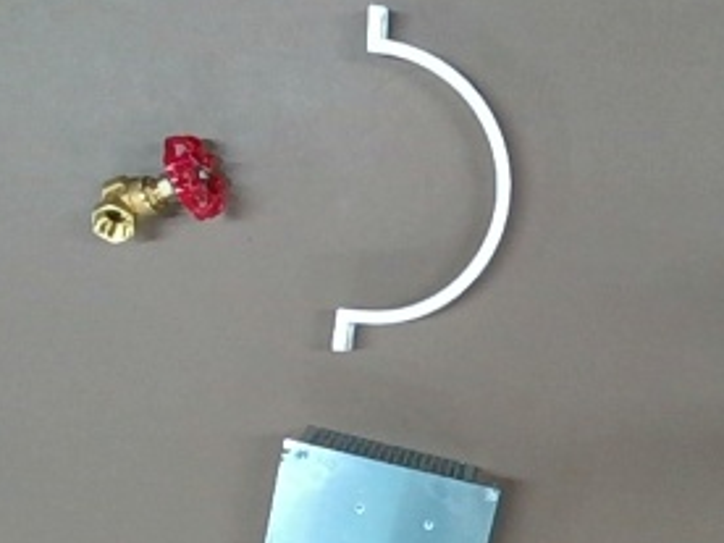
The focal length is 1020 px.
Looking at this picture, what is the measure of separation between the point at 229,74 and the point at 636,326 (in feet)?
0.927

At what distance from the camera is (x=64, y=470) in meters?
0.657

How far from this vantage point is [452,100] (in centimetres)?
59.8

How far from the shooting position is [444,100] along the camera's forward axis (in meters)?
0.598

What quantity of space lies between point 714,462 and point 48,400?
1.369 feet

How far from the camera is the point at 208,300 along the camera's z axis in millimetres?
632

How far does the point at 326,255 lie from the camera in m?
0.618

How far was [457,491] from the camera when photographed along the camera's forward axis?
0.585 m

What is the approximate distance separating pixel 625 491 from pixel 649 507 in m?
0.018

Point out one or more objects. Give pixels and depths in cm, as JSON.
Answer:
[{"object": "metal box", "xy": [379, 536], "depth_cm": 59.5}]

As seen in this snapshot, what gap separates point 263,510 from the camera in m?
0.641

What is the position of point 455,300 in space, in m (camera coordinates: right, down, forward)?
(0.056, 0.018, 0.610)

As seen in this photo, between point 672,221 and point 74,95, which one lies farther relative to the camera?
point 74,95

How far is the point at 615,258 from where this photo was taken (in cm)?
59.3

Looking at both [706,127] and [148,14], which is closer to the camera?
[706,127]

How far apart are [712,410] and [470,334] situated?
0.496 feet

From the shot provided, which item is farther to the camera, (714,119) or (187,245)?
(187,245)

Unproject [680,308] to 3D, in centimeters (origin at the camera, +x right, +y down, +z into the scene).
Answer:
(18.8, 2.2, 58.9)
